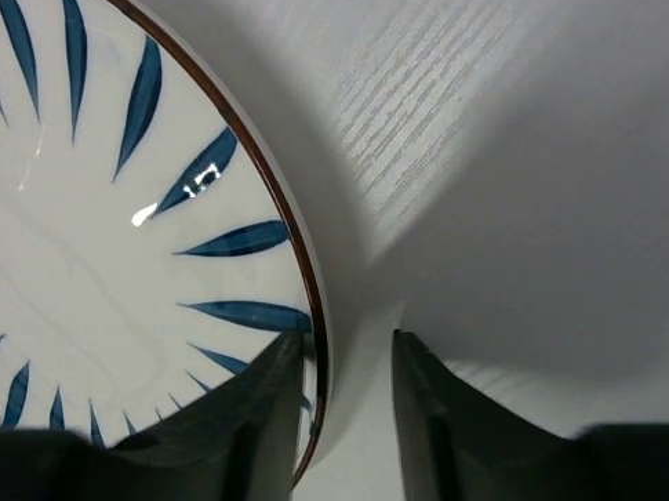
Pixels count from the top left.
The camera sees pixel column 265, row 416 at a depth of 8.7 cm.
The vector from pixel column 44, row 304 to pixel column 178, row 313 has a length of 6.3 cm.
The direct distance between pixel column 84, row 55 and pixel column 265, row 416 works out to 11.5 cm.
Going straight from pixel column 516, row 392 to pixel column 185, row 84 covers 11.5 cm.
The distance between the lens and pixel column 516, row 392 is 13.8 cm.
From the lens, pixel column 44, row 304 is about 20.2 cm away.
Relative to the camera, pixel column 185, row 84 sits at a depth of 14.0 cm.
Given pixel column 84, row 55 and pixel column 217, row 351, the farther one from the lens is pixel column 217, row 351.
